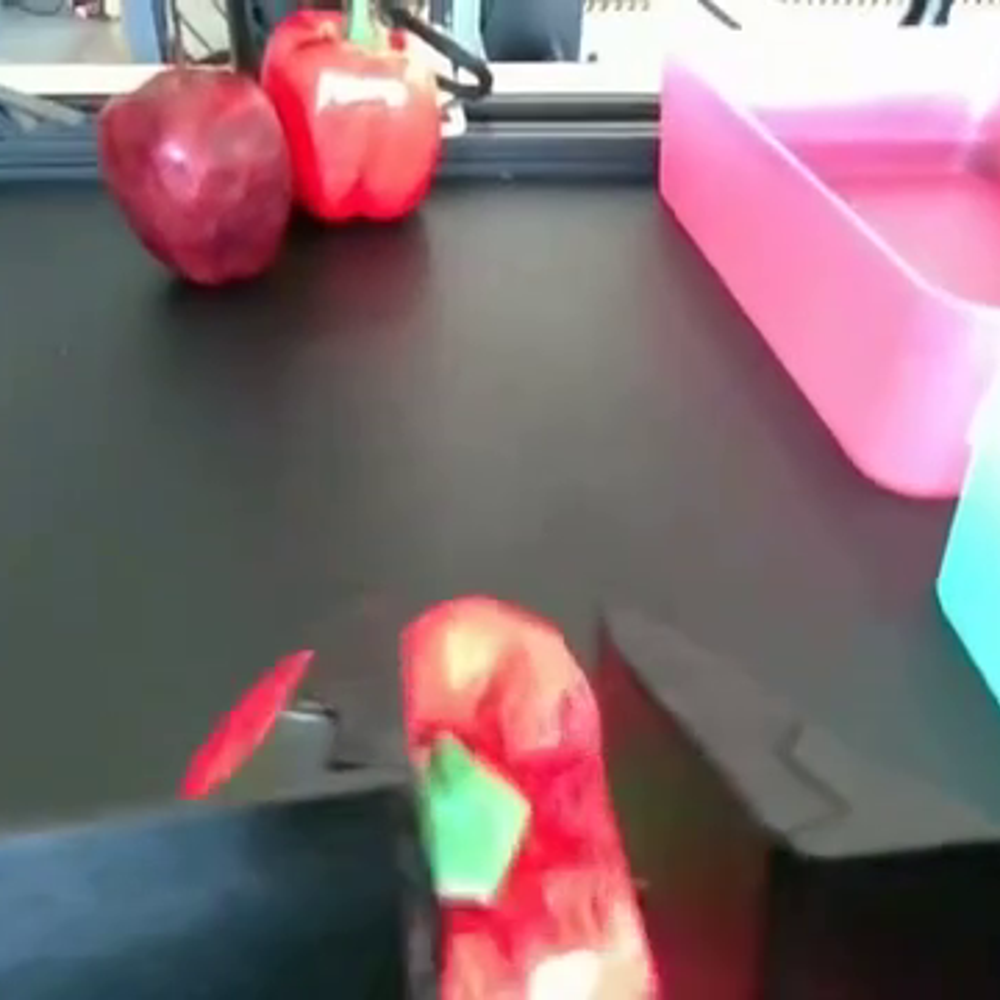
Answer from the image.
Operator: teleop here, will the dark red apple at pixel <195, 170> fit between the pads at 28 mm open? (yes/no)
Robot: No.
